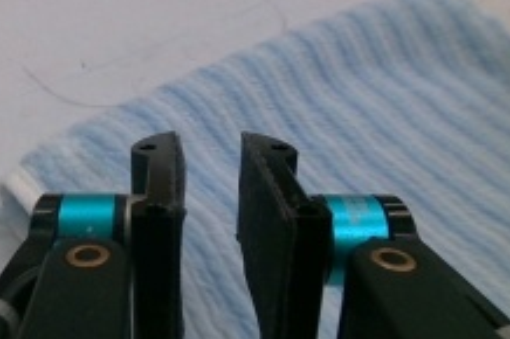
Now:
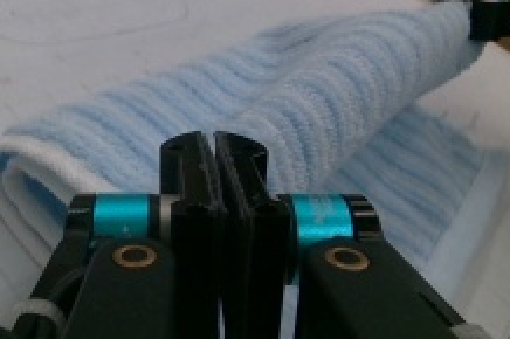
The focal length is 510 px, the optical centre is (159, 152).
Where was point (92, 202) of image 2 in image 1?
on the gripper
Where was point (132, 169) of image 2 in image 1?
hidden
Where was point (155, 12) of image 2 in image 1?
[247, 32]
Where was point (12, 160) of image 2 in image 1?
hidden
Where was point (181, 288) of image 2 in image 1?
on the gripper
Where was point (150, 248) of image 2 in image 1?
on the gripper
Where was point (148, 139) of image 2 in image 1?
hidden
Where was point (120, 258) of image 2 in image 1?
on the gripper
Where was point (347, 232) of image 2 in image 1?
on the gripper
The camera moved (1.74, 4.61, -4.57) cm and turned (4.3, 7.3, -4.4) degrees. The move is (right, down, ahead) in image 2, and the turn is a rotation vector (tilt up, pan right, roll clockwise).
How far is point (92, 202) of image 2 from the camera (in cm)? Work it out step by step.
Match in image 1: it moves with the camera, so can't triangulate
Depth by eye ≈ 8.6 cm
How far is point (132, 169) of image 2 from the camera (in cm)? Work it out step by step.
Match in image 1: hidden, so can't triangulate
Depth by eye ≈ 16.8 cm
